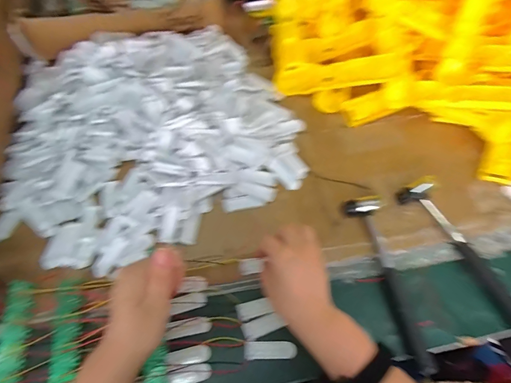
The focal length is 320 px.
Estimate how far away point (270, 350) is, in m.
0.390
